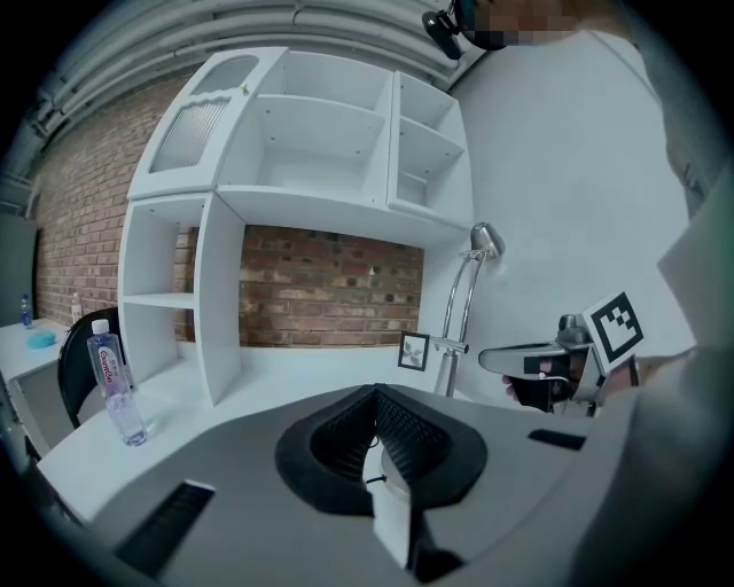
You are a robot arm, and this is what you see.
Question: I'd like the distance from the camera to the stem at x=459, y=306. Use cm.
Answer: The camera is separated from the stem at x=459, y=306 by 52.1 centimetres.

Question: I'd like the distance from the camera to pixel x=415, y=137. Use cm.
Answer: The camera is separated from pixel x=415, y=137 by 43.4 centimetres.

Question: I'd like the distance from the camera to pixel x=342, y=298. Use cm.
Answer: The camera is separated from pixel x=342, y=298 by 67.8 centimetres.

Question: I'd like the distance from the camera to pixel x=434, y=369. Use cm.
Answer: The camera is separated from pixel x=434, y=369 by 61.6 centimetres.

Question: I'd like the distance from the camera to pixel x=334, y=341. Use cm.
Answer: The camera is separated from pixel x=334, y=341 by 67.9 centimetres.

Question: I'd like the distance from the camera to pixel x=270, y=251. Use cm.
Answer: The camera is separated from pixel x=270, y=251 by 57.9 centimetres.

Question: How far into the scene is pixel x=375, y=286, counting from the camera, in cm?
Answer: Along the camera's viewing axis, pixel x=375, y=286 is 71.8 centimetres out.

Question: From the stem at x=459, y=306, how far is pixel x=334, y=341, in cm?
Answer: The actual distance between the stem at x=459, y=306 and pixel x=334, y=341 is close to 48.2 centimetres.

